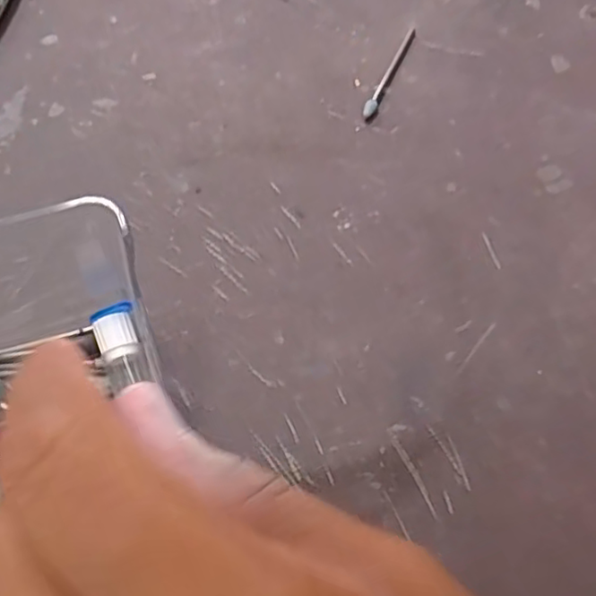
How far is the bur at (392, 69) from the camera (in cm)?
22.6
